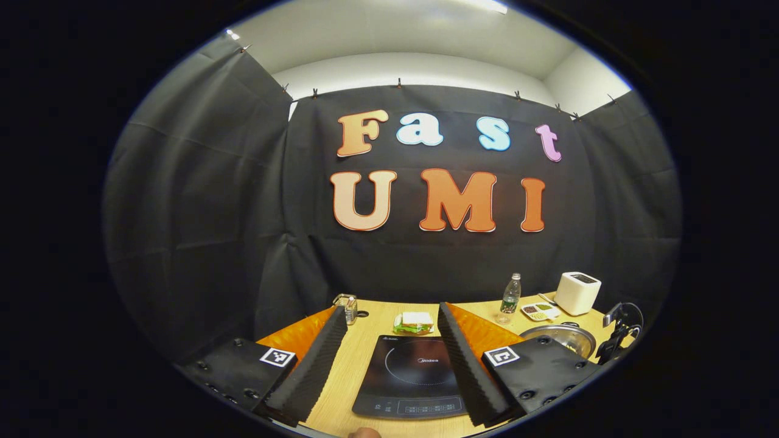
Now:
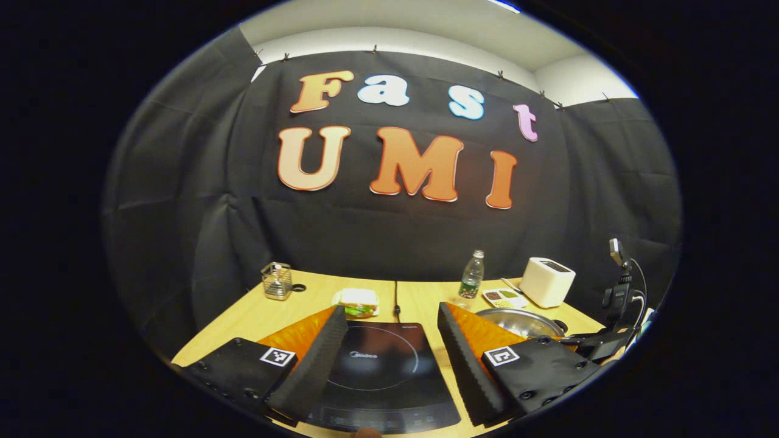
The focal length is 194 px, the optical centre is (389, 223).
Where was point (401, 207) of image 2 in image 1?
[448, 240]
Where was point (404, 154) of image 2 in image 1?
[446, 193]
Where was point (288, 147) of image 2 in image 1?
[340, 191]
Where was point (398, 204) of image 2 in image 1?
[445, 238]
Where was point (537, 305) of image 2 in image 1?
[568, 313]
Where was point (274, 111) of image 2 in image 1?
[319, 153]
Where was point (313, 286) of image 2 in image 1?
[375, 312]
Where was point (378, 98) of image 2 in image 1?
[416, 139]
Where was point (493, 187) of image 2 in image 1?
[526, 213]
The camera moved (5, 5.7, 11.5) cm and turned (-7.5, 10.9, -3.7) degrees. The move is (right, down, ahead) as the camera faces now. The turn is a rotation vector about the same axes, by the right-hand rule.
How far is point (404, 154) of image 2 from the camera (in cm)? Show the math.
Match in image 1: (446, 193)
Lens distortion: too large to triangulate
Estimated depth ≈ 72.0 cm
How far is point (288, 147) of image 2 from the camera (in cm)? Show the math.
Match in image 1: (340, 191)
Lens distortion: too large to triangulate
Estimated depth ≈ 68.5 cm
